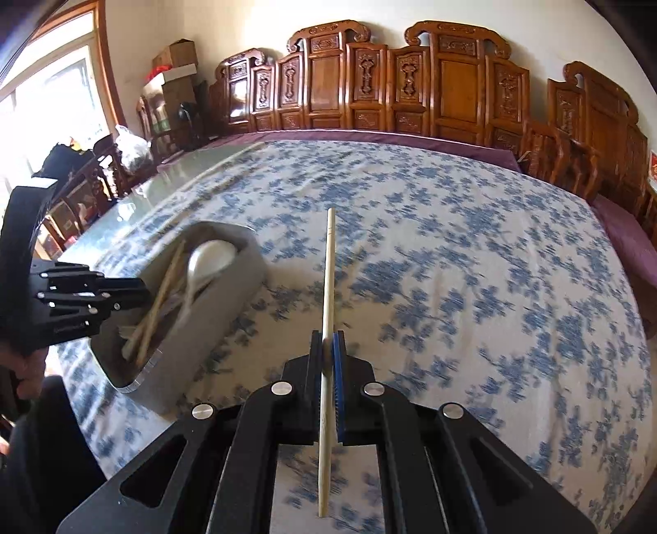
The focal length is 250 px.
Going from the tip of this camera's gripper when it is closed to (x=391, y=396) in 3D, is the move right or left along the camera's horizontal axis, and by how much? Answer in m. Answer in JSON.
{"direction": "right", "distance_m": 0.020}

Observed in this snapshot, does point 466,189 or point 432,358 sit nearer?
point 432,358

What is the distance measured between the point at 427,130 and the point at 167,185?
1114 mm

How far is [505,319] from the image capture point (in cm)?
20.1

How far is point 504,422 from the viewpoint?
13.7 centimetres

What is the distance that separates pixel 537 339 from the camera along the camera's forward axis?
0.177m

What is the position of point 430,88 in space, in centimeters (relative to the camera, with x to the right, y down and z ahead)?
(48.5, -88.6, 87.2)

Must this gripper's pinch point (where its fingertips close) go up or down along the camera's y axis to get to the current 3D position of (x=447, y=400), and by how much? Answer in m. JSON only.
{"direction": "down", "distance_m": 0.058}

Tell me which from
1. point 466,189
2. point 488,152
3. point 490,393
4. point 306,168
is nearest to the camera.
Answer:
point 490,393

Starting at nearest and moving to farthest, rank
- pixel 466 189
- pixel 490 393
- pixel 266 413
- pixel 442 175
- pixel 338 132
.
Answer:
pixel 266 413
pixel 490 393
pixel 466 189
pixel 442 175
pixel 338 132

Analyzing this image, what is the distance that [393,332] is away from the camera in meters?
0.213

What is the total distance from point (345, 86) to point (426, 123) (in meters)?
0.473

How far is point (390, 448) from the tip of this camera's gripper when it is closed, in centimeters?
7.8

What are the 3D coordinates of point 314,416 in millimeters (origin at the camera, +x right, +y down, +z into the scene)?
(-4, 44, 71)

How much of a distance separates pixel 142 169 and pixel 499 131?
2209mm

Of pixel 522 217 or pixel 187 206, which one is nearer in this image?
pixel 522 217

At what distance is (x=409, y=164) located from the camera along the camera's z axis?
472 millimetres

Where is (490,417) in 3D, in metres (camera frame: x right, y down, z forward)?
(0.126, 0.108, 0.143)

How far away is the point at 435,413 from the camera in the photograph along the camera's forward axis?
0.229ft

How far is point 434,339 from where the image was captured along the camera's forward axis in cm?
20.1

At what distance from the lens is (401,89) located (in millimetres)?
940

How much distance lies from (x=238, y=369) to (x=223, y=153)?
780 millimetres

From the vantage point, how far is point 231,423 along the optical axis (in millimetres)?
68

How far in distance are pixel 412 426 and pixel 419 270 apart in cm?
22.0

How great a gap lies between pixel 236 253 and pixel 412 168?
14.91 inches

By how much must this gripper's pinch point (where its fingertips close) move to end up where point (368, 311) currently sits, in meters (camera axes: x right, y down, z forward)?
(0.037, -0.005, 0.103)

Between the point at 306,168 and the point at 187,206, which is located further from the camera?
the point at 306,168
